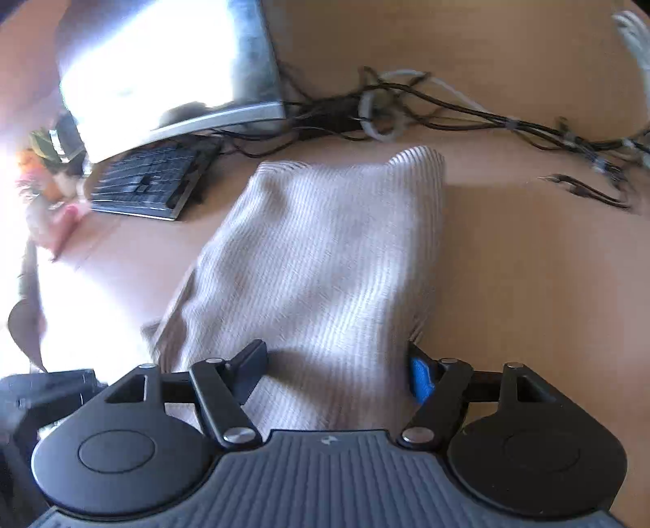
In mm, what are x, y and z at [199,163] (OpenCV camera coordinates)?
(-187, -156, 373)

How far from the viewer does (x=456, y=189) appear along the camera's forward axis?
0.25 m

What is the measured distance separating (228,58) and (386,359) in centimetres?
28.2

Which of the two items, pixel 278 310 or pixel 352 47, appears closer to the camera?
pixel 278 310

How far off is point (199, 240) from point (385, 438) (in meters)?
0.30

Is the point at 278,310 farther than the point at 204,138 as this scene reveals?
No

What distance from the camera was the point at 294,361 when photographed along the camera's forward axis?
0.424 ft

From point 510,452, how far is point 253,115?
0.961 ft

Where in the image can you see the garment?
(325,264)

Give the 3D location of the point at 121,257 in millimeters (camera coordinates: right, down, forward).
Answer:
(-289, -23, 338)

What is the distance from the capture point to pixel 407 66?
29.4cm

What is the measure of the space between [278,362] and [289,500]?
0.10m

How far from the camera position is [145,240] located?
341mm

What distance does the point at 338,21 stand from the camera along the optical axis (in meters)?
0.28

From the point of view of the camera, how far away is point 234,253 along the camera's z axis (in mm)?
177

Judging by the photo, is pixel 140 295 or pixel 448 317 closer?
pixel 448 317

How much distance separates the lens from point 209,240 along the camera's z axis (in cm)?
29.5

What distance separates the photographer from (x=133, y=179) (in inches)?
16.22
